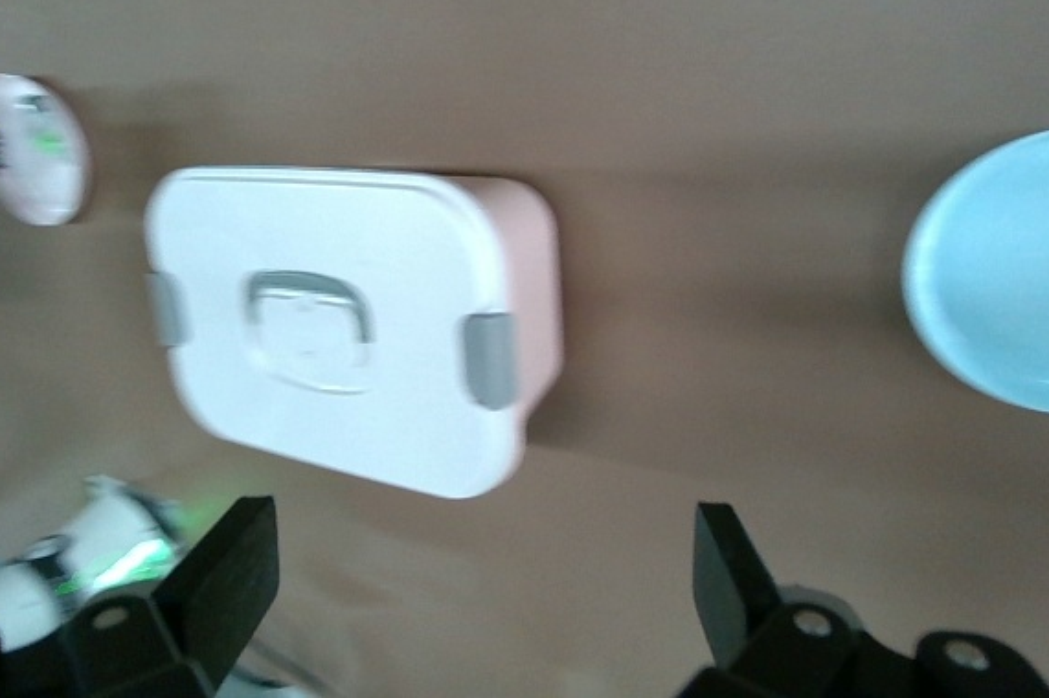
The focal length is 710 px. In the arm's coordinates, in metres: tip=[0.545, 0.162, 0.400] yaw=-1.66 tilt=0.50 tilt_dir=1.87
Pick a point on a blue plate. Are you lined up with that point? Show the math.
Blue plate: pixel (1029, 276)
Spot straight below the gripper: (769, 192)
Offset right in the picture ≈ 0.165 m
Offset up in the picture ≈ -0.039 m
Picture right, in the arm's axes = (cos(yaw), sin(yaw)) = (cos(-1.66), sin(-1.66)) = (-0.089, -0.996)
Picture up, in the arm's axes = (-sin(yaw), cos(yaw)) = (0.996, -0.089)
Move = offset right × picture right + offset up × picture up = 0.165 × (-0.089, -0.996) + (-0.039) × (0.996, -0.089) = (-0.054, -0.161) m
Goal = tip + move = (0.545, 0.162) + (-0.054, -0.161) = (0.491, 0.001) m
Distance to move = √((-0.054)² + (-0.161)²) = 0.170 m
Lined up (within 0.02 m)? 0.170 ≥ 0.02, so no
